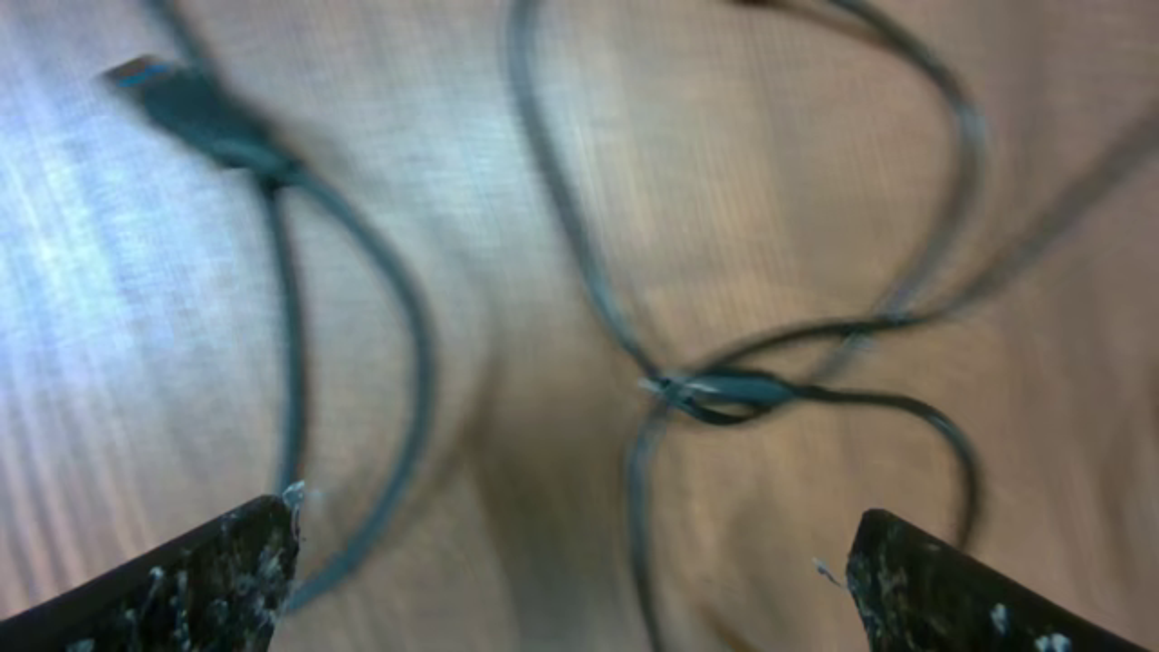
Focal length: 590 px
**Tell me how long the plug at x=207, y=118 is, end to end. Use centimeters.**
4.3cm.

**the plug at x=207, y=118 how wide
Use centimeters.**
1.6cm.

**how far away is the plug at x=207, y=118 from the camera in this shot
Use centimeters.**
13.6cm.

